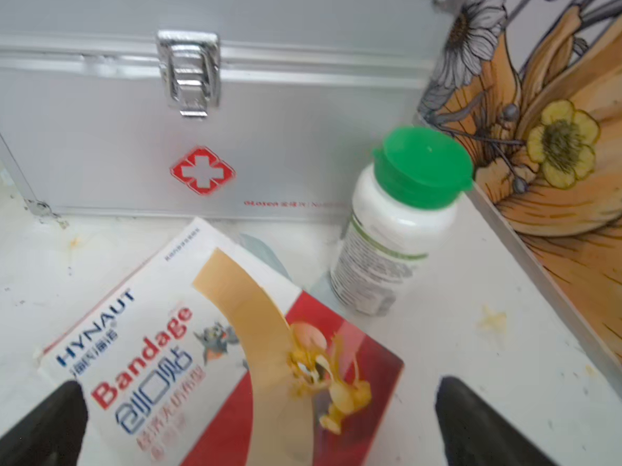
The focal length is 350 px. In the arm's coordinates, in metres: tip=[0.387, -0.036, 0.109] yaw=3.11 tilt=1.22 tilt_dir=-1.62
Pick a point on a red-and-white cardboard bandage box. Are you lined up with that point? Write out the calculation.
Red-and-white cardboard bandage box: at (228, 355)
Spot straight below the gripper: (255, 445)
Error right in the image ≈ -0.013 m
Error up in the image ≈ 0.032 m
Image right, in the arm's axes = (cos(yaw), sin(yaw)) = (cos(3.11), sin(3.11)) = (-1.000, 0.032)
Image up, in the arm's axes = (-sin(yaw), cos(yaw)) = (-0.032, -1.000)
Move = error right * image right + error up * image up = -0.013 * (-1.000, 0.032) + 0.032 * (-0.032, -1.000) = (0.012, -0.032) m
Target = tip + move = (0.387, -0.036) + (0.012, -0.032) = (0.399, -0.068) m
Distance to move = sqrt(0.012^2 + (-0.032)^2) = 0.034 m
Lined up (within 0.02 m)? 0.034 >= 0.02, so no
